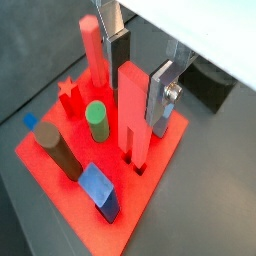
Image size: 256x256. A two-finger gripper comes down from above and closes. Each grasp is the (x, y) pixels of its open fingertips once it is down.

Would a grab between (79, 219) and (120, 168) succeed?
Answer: Yes

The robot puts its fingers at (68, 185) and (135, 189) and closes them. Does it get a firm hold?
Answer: Yes

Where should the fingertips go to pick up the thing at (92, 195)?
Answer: [[87, 214], [114, 173]]

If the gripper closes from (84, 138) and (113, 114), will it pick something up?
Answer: Yes

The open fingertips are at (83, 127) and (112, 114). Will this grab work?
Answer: Yes

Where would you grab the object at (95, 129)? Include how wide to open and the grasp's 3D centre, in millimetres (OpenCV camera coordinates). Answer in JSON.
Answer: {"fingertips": [[84, 131], [113, 118]], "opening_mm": 53, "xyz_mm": [-45, -5, 271]}

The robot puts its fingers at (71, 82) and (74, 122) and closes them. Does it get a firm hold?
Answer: Yes

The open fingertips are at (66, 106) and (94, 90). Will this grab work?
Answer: No

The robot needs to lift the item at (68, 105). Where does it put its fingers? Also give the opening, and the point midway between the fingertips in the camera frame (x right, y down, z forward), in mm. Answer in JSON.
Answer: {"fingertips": [[57, 110], [86, 93]], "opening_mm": 57, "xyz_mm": [-98, -38, 292]}

